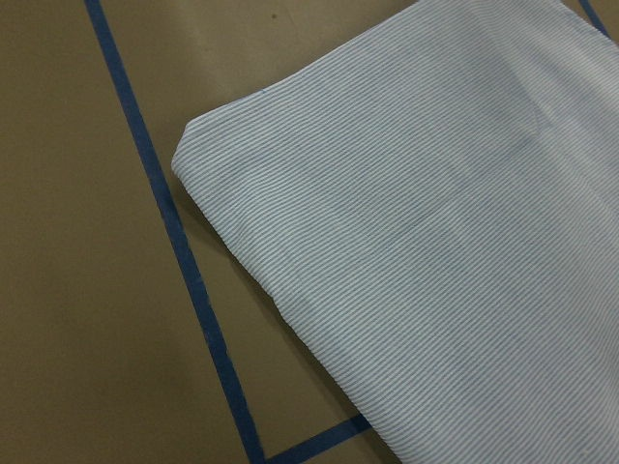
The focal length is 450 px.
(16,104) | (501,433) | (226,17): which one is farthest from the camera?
(226,17)

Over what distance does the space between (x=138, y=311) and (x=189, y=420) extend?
0.222 ft

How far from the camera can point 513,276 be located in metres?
0.298

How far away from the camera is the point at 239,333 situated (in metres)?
0.267

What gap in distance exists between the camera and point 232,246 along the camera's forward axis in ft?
0.902

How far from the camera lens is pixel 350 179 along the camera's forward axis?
0.302 meters

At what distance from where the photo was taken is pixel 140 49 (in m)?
0.307

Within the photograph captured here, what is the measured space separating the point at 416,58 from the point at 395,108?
0.048 m

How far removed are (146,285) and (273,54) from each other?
18.6 cm

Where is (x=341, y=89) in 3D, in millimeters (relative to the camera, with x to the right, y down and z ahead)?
(22, -102, 315)

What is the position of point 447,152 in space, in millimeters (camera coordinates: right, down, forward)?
(99, -59, 324)

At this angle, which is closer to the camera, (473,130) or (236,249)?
(236,249)

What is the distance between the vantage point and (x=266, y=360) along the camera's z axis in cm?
26.6

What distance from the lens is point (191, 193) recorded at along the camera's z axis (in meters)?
0.269

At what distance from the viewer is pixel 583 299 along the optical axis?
301mm

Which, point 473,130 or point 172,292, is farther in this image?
point 473,130

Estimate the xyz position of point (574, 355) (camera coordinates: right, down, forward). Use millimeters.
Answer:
(168, 76, 284)

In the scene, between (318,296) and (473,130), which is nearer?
(318,296)

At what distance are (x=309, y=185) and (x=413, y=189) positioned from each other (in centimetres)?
7.2

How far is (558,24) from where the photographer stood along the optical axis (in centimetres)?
37.3

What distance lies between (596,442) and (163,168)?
12.33 inches

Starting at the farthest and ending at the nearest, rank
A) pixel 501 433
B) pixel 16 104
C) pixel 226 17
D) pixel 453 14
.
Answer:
pixel 453 14 → pixel 226 17 → pixel 16 104 → pixel 501 433

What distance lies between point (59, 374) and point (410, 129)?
10.62 inches
